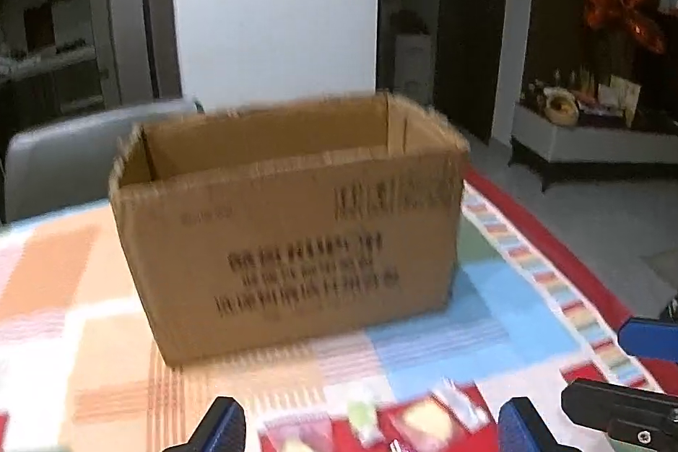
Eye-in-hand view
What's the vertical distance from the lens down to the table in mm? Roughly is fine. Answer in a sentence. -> The camera is 252 mm above the table.
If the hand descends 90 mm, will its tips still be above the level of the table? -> Yep
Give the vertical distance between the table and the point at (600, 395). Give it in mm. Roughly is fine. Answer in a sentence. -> Measured up from the table, the point at (600, 395) is at 137 mm.
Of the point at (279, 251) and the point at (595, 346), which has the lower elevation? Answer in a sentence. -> The one that's lower is the point at (595, 346).
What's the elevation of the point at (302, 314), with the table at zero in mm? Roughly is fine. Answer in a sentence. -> The point at (302, 314) is 34 mm above the table.
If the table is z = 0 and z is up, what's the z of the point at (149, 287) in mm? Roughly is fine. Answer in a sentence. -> The point at (149, 287) is 84 mm above the table.
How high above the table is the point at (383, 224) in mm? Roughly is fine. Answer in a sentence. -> Measured up from the table, the point at (383, 224) is at 100 mm.
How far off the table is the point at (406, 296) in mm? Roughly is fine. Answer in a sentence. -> Relative to the table, the height of the point at (406, 296) is 30 mm.
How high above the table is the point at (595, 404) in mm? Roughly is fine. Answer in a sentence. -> The point at (595, 404) is 133 mm above the table.
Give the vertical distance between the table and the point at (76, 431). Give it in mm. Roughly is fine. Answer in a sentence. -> Relative to the table, the height of the point at (76, 431) is 0 mm.
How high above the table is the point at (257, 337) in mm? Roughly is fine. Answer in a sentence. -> The point at (257, 337) is 19 mm above the table.
